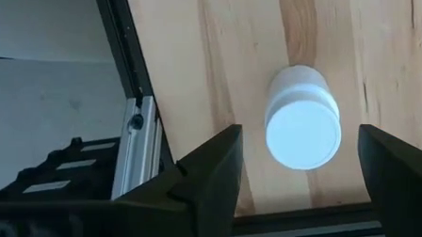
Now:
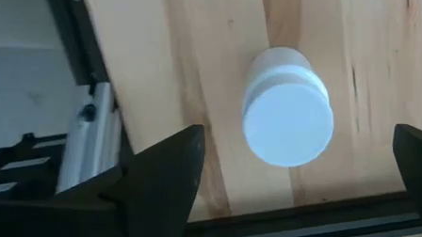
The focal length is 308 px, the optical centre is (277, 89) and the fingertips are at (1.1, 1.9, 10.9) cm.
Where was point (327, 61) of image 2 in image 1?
[340, 77]
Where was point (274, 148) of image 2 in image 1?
[291, 153]
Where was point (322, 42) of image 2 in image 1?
[336, 61]
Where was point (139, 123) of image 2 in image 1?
[177, 132]
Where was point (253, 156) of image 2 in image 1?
[275, 160]
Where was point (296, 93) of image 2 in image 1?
[309, 108]
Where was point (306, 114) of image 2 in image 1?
[317, 126]
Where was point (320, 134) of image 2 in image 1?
[328, 144]
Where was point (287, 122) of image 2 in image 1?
[302, 132]
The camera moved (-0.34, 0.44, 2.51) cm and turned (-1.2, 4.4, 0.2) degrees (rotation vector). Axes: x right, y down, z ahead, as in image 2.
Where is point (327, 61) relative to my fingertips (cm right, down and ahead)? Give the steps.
Match in image 1: (340, 77)
Lens distortion: small
Corrected for the turn = (340, 77) rotated by (1.2, -4.4, -0.2) degrees = (316, 71)
Parallax in x = 316 - 327 = -11 px
Pixels from centre = 316 - 277 = 39 px
Depth = (focal length * move right - pixels from centre * move ahead) / parallax = (308 * (-0.34) - 39 * 2.51) / (-11) = (-104.72 - 97.89) / (-11) = -202.61 / (-11) = 18.4 cm
Right of the camera = (x - centre x) * depth / focal length = (327 - 277) * 18.4 / 308 = 3.0 cm
Down from the camera = (y - centre y) * depth / focal length = (61 - 89) * 18.4 / 308 = -1.7 cm
From the fingertips = (right, down, depth) - fingertips = (3.0, -1.7, 18.4) - (1.1, 1.9, 10.9) = (1.9, -3.6, 7.5) cm
Would the fingertips close on that exact spot? no
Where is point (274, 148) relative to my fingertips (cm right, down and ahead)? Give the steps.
Match in image 1: (291, 153)
Lens distortion: small
Corrected for the turn = (291, 153) rotated by (1.2, -4.4, -0.2) degrees = (268, 146)
Parallax in x = 268 - 274 = -6 px, too small to triangulate
Depth: about 11.8 cm
Right of the camera = (x - centre x) * depth / focal length = (274 - 277) * 11.8 / 308 = -0.1 cm
Down from the camera = (y - centre y) * depth / focal length = (148 - 89) * 11.8 / 308 = 2.3 cm
From the fingertips = (right, down, depth) - fingertips = (-0.1, 2.3, 11.8) - (1.1, 1.9, 10.9) = (-1.2, 0.4, 0.9) cm
Would the fingertips close on that exact spot? maybe
